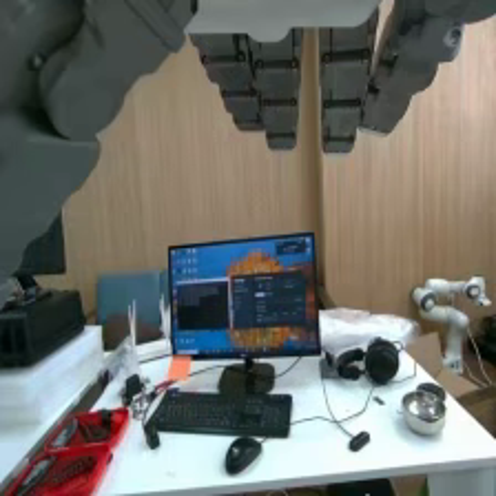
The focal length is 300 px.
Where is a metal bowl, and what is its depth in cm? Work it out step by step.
Pixel: (424, 412)
Edges: (404, 412), (443, 412)
Size in pixels = 443 - 404 = 39 px
Actual size ~ 10.2 cm
Depth = focal length * actual size / size in pixels = 300 * 10.2 / 39 = 78.5 cm
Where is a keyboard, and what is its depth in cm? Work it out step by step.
Pixel: (260, 415)
Edges: (154, 413), (289, 416)
Size in pixels = sqrt((289 - 154)**2 + (416 - 413)**2) = 135 px
Actual size ~ 43.5 cm
Depth = focal length * actual size / size in pixels = 300 * 43.5 / 135 = 96.7 cm
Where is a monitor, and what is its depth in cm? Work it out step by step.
Pixel: (246, 300)
Edges: (172, 310), (318, 302)
Size in pixels = sqrt((318 - 172)**2 + (310 - 302)**2) = 146 px
Actual size ~ 53.4 cm
Depth = focal length * actual size / size in pixels = 300 * 53.4 / 146 = 109.7 cm
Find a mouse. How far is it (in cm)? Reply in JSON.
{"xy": [244, 452], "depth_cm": 76.6}
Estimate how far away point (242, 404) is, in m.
0.976
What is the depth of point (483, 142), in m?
2.591
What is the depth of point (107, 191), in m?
2.735
